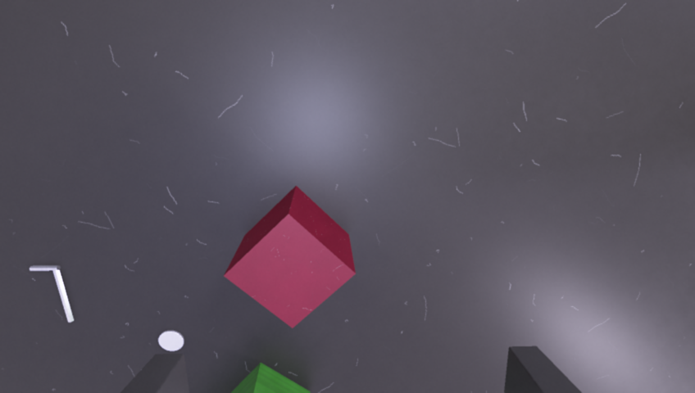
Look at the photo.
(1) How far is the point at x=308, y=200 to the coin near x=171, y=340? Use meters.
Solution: approx. 0.177m
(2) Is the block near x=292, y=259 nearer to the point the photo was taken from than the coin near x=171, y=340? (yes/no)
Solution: yes
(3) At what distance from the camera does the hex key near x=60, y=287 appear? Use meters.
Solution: approx. 0.260m
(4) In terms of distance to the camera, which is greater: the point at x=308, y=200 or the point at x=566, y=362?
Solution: the point at x=566, y=362
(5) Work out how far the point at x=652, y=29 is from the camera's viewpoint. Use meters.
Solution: approx. 0.232m
